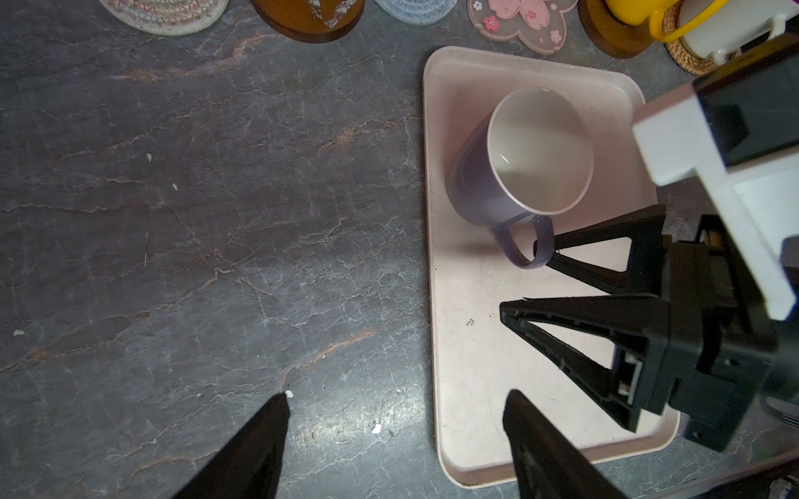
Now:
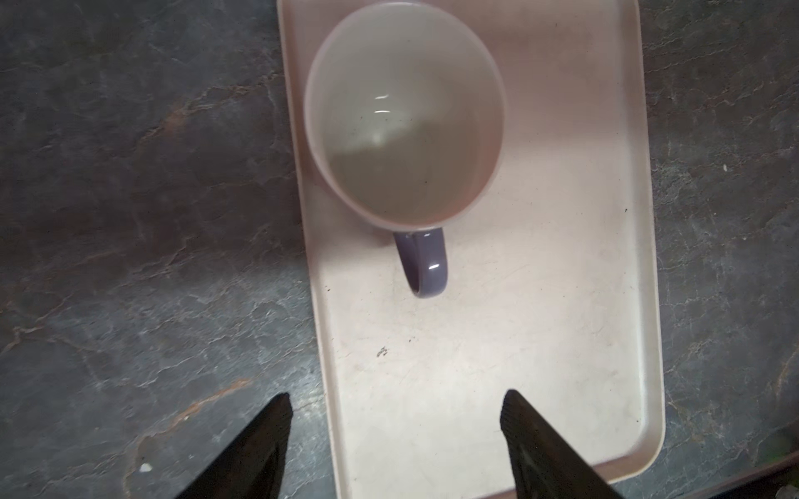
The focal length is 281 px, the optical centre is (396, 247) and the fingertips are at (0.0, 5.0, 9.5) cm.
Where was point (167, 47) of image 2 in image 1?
[345, 91]
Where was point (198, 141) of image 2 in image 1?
[357, 153]
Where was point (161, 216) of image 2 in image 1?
[327, 201]
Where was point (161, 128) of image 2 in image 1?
[334, 142]
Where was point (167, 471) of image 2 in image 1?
[304, 399]
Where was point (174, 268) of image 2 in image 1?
[330, 239]
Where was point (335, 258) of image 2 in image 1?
[441, 247]
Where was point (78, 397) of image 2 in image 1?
[249, 328]
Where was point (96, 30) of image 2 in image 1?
[303, 75]
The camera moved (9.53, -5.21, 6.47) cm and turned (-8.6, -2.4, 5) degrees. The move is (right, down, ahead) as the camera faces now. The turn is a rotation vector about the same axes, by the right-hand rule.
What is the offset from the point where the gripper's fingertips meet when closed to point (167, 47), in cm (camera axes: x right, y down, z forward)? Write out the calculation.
Match in image 1: (345, 91)
Lens distortion: small
Corrected for the turn = (345, 91) rotated by (8.6, 2.4, -5) degrees = (336, 37)
Shift in x = 336 - 167 = 169 px
Pixels from centre = 336 - 396 = -60 px
Depth = (focal length × move right - pixels from centre × move ahead) / shift = (281 × 9.53 - (-60) × 6.47) / 169 = (2677.93 - (-388.2)) / 169 = 3066.13 / 169 = 18.1 cm
Right of the camera ≈ -14.8 cm
Down from the camera ≈ -12.1 cm
From the fingertips = (right, down, depth) - fingertips = (-14.8, -12.1, 18.1) - (0.0, 5.0, 9.5) = (-14.8, -17.1, 8.6) cm
If I closed now, would that point be between the fingertips? no
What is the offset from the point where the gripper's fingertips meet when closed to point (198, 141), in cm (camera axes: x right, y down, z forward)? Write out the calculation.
Match in image 1: (357, 153)
Lens distortion: small
Corrected for the turn = (357, 153) rotated by (8.6, 2.4, -5) degrees = (356, 108)
Shift in x = 356 - 198 = 158 px
Pixels from centre = 356 - 396 = -40 px
Depth = (focal length × move right - pixels from centre × move ahead) / shift = (281 × 9.53 - (-40) × 6.47) / 158 = (2677.93 - (-258.8)) / 158 = 2936.73 / 158 = 18.6 cm
Right of the camera ≈ -13.1 cm
Down from the camera ≈ -6.6 cm
From the fingertips = (right, down, depth) - fingertips = (-13.1, -6.6, 18.6) - (0.0, 5.0, 9.5) = (-13.1, -11.6, 9.1) cm
If I closed now, would that point be between the fingertips? no
